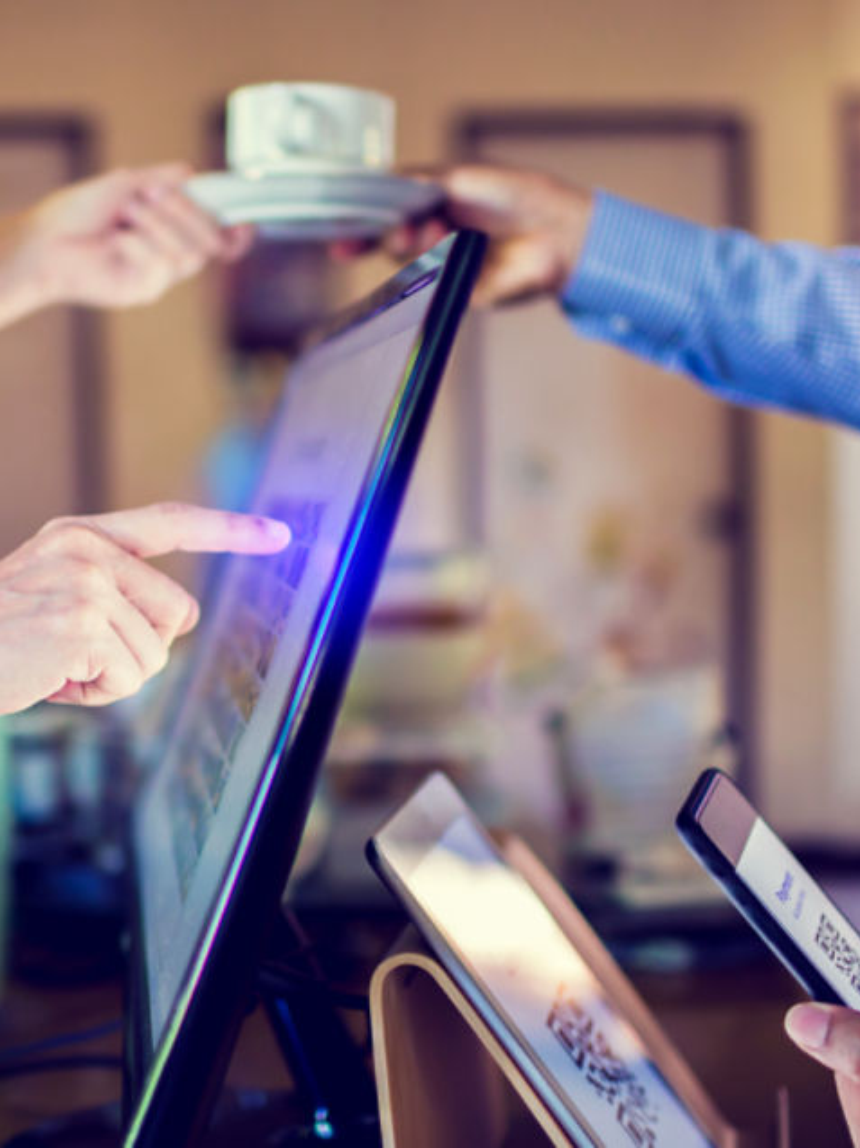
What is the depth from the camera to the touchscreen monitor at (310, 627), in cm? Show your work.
Edge pixels: (413, 260), (132, 1147)
Actual span across the line of sight ≈ 32.6 cm
Span in the image = √((413 - 132)² + (1147 - 260)²) = 930 px
Focal length ≈ 1400 px
Depth = focal length × actual span / span in the image = 1400 × 32.6 / 930 = 49.1 cm
